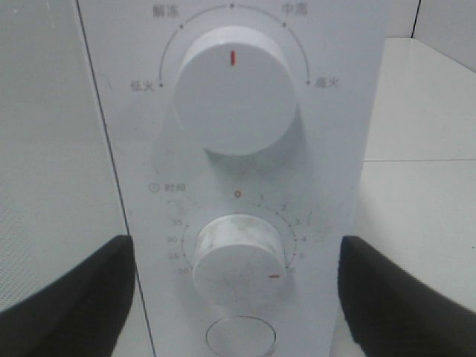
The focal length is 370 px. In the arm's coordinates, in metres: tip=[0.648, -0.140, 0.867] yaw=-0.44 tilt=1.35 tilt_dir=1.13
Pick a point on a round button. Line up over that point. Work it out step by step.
Round button: pixel (240, 338)
Spot straight below the gripper: below the picture
Offset right in the picture ≈ 0.003 m
Offset up in the picture ≈ 0.033 m
Picture right, in the arm's axes = (cos(yaw), sin(yaw)) = (cos(-0.44), sin(-0.44)) = (0.905, -0.426)
Picture up, in the arm's axes = (-sin(yaw), cos(yaw)) = (0.426, 0.905)
Move = offset right × picture right + offset up × picture up = 0.003 × (0.905, -0.426) + 0.033 × (0.426, 0.905) = (0.017, 0.029) m
New position = tip + move = (0.648, -0.140) + (0.017, 0.029) = (0.665, -0.111) m
Length of the move = √(0.017² + 0.029²) = 0.034 m
Already lined up (within 0.02 m)? 0.034 ≥ 0.02, so no
